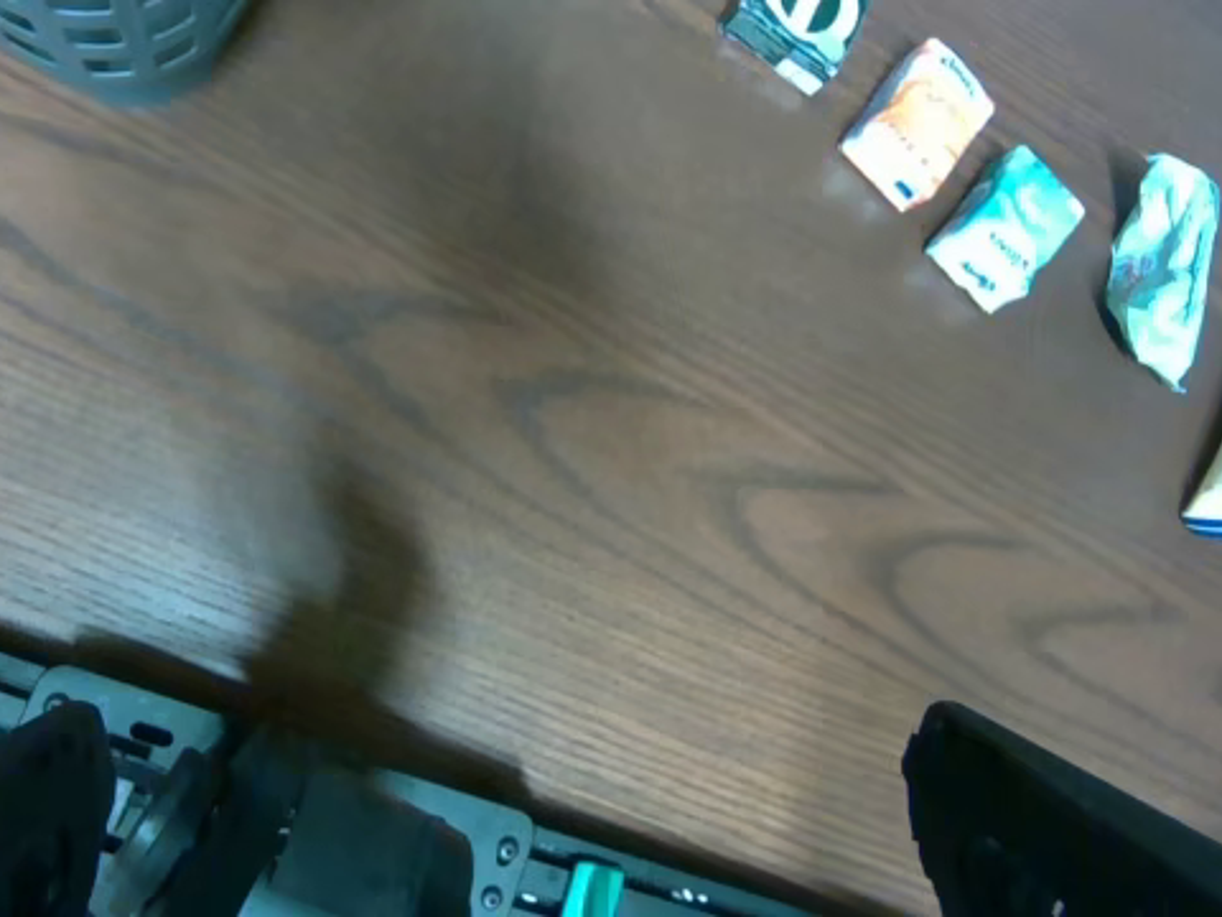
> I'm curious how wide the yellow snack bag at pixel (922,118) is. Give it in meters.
0.077 meters.
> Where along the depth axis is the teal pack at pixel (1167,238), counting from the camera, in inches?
18.3 inches.
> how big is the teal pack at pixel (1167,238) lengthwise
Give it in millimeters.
114 millimeters.
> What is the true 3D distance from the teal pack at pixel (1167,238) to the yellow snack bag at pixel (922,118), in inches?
6.8 inches.
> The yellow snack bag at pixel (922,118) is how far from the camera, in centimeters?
42.4 centimeters.
